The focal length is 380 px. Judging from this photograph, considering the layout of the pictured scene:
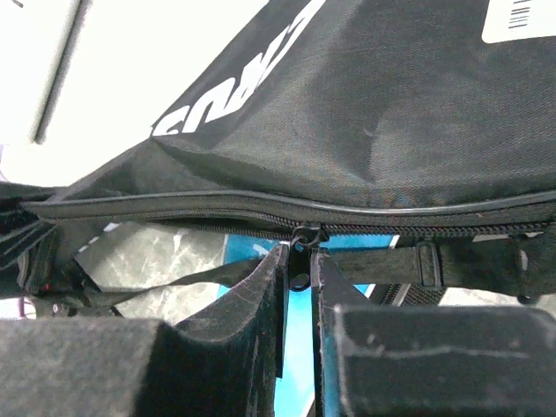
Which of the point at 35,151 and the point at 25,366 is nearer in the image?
the point at 25,366

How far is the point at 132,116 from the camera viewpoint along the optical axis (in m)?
0.428

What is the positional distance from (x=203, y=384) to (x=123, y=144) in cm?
42.7

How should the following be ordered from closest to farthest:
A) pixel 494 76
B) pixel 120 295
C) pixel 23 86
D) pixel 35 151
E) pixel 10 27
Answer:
pixel 494 76
pixel 120 295
pixel 10 27
pixel 23 86
pixel 35 151

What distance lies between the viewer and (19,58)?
20.54 inches

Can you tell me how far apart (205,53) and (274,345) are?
1.032 ft

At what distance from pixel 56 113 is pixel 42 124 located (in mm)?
46

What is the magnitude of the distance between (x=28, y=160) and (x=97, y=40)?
0.240 m

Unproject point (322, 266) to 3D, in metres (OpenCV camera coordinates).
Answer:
(0.014, 0.017, 0.113)

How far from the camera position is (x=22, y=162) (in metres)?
0.631

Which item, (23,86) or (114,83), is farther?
(23,86)

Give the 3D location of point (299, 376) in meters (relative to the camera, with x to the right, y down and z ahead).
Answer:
(0.014, 0.109, 0.249)

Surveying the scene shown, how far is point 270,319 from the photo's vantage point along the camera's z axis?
95mm

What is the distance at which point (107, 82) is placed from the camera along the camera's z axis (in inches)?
18.47

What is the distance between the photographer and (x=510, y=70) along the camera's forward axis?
0.117 meters

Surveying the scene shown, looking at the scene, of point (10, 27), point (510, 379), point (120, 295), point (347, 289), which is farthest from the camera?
point (10, 27)

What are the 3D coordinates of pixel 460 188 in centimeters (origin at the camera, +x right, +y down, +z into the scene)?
(5.7, -0.6, 11.4)

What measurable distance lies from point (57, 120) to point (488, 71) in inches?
22.66

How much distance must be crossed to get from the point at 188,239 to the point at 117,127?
179 mm

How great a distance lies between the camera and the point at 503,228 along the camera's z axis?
11.5 cm

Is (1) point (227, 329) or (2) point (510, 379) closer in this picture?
(2) point (510, 379)

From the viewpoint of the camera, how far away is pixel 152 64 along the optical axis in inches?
16.14

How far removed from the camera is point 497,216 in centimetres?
11.2
